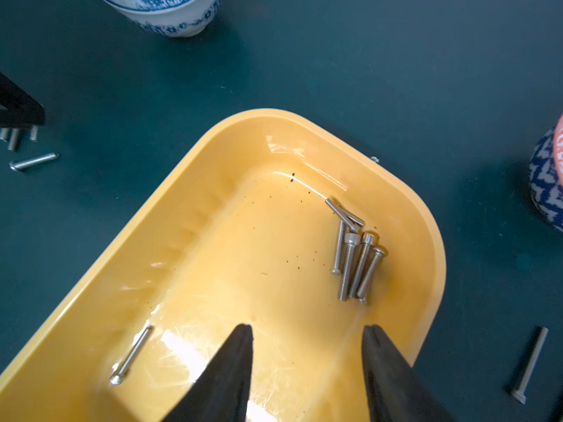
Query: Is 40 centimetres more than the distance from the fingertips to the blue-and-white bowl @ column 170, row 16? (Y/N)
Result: Y.
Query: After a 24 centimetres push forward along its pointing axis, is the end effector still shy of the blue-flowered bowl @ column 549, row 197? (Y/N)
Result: N.
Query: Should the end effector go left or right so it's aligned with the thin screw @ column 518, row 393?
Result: Right.
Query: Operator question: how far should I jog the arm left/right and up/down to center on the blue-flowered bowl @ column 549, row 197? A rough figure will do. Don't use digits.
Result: Right eighteen centimetres and up one centimetre.
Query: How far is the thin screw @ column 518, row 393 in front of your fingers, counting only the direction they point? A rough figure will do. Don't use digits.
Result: Four centimetres.
